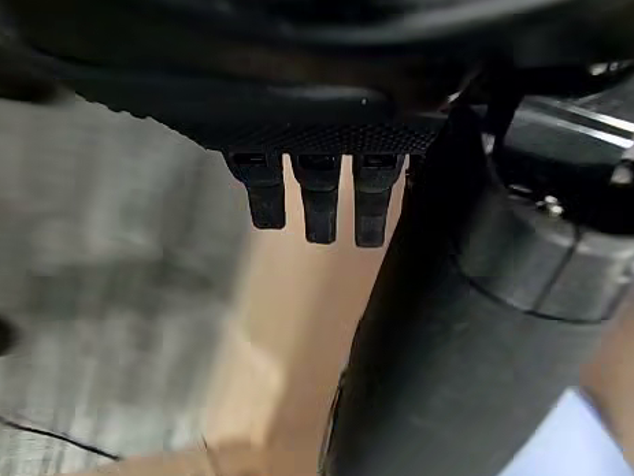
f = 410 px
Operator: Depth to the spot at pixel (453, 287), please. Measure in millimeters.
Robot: 59 millimeters
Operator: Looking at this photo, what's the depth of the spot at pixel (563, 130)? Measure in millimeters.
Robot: 52 millimeters
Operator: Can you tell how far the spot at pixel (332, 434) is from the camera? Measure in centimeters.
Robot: 9.6 centimeters
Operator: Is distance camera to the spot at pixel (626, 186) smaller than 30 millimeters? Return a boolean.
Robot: false
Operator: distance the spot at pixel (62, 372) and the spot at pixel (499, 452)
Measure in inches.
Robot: 28.2 inches
